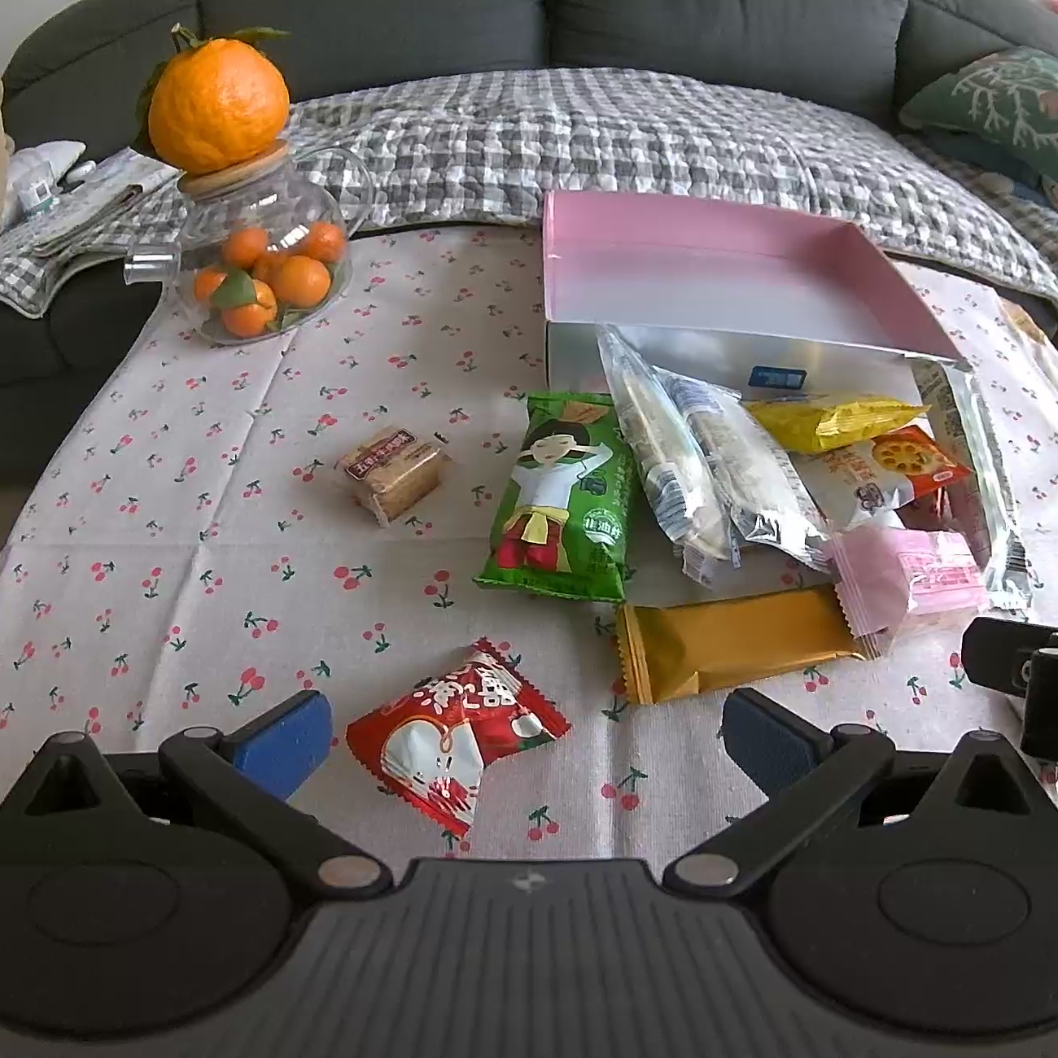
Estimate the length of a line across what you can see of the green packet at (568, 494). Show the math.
Physical size ~ 4.8 cm
Endpoints: (505, 489), (630, 500)
Size in pixels = sqrt((630 - 505)**2 + (500 - 489)**2) = 125 px
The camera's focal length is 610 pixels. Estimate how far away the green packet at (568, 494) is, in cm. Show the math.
Depth = focal length * physical size / size in pixels = 610 * 4.8 / 125 = 23.4 cm
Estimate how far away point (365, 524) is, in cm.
27.4
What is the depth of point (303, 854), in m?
0.062
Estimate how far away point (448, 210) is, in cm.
41.3
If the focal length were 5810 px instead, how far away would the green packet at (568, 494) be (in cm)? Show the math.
Depth = focal length * physical size / size in pixels = 5810 * 4.8 / 125 = 223.1 cm
